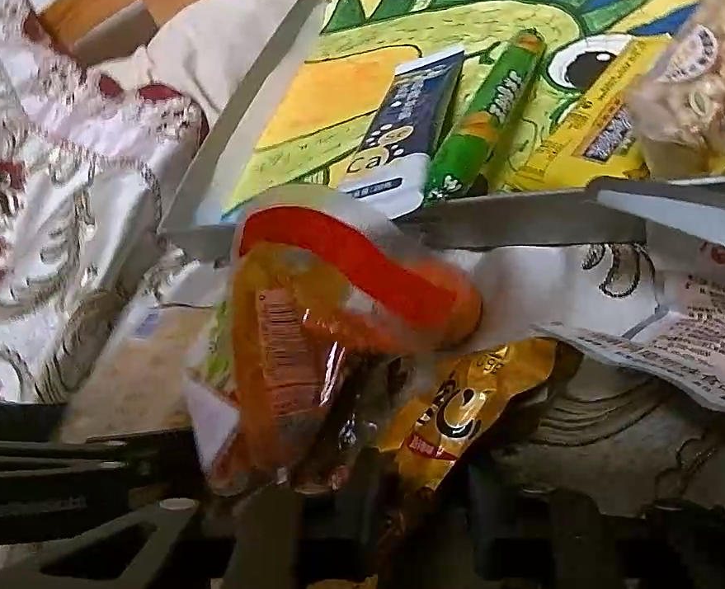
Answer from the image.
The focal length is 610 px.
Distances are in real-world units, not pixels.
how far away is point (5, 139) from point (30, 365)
10.1 inches

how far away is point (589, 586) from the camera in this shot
2.4 inches

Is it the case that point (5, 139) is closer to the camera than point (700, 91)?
Nope

